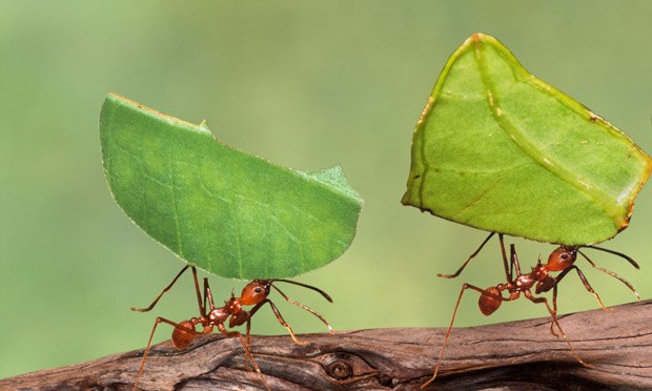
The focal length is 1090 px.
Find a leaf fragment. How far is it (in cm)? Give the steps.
Pixel: (222, 197)
Endpoints: (102, 146), (344, 249)
Apparent size = √((344 − 102)² + (249 − 146)²) = 263 px
Actual size ≈ 1.8 cm
Distance from the camera = focal length × actual size / apparent size = 1090 × 1.8 / 263 = 7.5 cm
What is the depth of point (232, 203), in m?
0.07
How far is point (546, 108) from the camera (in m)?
0.07
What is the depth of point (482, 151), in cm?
7.3
